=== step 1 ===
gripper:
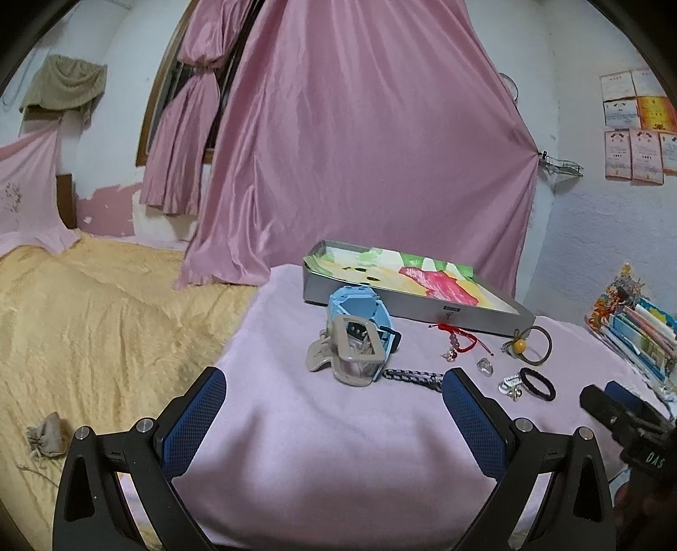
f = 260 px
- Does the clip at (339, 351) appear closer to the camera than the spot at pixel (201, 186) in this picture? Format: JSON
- {"estimate": true}
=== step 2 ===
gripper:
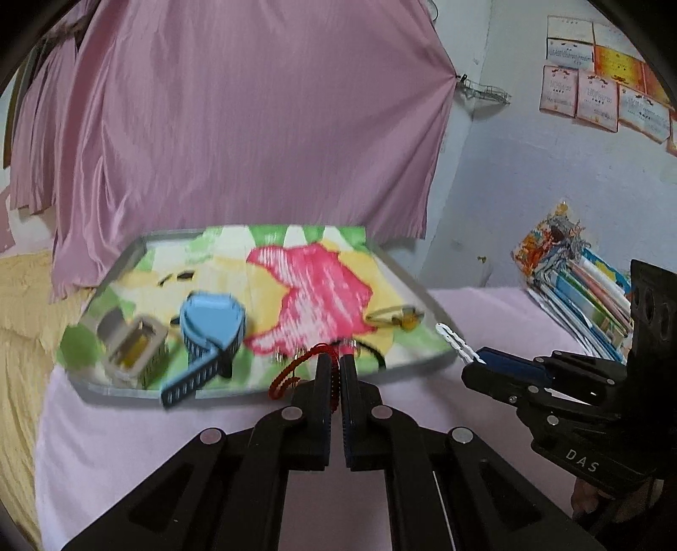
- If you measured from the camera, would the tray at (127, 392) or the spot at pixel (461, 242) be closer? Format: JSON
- {"estimate": "tray at (127, 392)"}
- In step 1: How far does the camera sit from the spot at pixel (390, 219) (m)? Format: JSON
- {"estimate_m": 1.087}
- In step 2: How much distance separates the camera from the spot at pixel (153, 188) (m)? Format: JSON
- {"estimate_m": 0.647}
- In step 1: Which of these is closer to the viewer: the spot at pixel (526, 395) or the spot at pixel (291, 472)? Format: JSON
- {"estimate": "spot at pixel (291, 472)"}
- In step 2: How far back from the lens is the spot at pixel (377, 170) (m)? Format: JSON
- {"estimate_m": 0.964}
